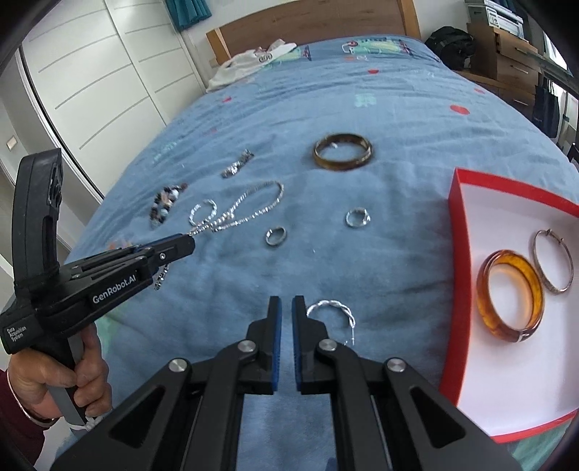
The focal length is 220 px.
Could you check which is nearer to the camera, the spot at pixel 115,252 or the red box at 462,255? The red box at 462,255 is closer.
